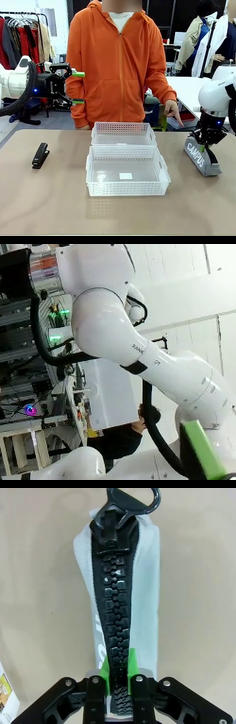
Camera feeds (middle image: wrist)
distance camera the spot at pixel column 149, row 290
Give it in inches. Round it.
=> 158 inches
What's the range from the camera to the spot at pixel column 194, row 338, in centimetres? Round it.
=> 432 centimetres
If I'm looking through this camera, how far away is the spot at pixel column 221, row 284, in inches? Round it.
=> 159 inches
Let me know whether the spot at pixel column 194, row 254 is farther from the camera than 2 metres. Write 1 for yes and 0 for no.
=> 1
